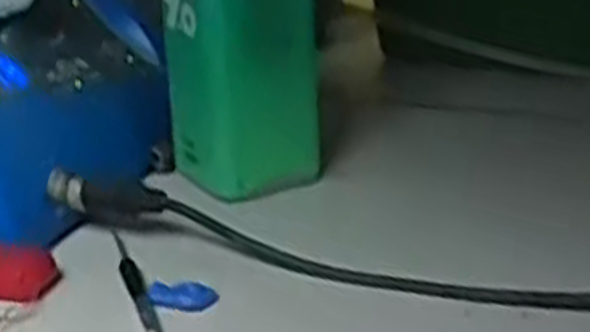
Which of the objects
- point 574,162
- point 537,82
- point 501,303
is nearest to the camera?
point 501,303

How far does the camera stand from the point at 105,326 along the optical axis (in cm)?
42.4

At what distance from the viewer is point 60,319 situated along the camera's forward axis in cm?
43.2

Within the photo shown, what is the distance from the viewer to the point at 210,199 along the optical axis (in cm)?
53.9

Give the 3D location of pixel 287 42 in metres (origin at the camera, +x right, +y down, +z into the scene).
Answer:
(-0.003, -0.054, 0.510)

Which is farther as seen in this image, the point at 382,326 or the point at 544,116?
the point at 544,116

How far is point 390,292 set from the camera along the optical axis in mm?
443

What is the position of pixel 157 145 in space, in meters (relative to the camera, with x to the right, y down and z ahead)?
(-0.066, -0.010, 0.558)

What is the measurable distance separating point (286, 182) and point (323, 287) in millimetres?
100

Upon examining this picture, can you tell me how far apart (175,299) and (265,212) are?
0.104 meters

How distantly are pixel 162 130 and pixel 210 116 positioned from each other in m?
0.040

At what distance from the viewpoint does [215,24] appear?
50.6cm

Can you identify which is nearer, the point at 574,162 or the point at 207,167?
the point at 207,167

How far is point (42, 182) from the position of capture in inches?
19.32

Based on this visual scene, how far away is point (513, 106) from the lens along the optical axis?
0.627 m

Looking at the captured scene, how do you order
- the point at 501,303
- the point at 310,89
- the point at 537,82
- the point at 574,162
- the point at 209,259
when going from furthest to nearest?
the point at 537,82
the point at 574,162
the point at 310,89
the point at 209,259
the point at 501,303

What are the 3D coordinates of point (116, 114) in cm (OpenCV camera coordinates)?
(-8.2, -2.3, 53.4)

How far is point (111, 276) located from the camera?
0.458m

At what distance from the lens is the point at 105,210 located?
1.620ft

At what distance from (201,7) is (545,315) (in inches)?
7.88

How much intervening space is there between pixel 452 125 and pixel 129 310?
10.61 inches
